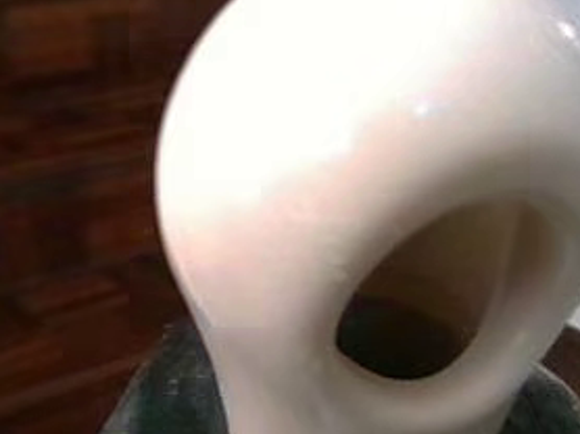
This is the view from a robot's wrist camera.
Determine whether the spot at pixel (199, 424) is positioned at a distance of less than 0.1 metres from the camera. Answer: yes
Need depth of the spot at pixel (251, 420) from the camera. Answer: about 0.06 metres
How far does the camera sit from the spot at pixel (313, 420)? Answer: about 0.06 metres
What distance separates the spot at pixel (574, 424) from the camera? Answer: about 0.07 metres
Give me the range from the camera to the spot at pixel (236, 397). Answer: about 0.06 metres
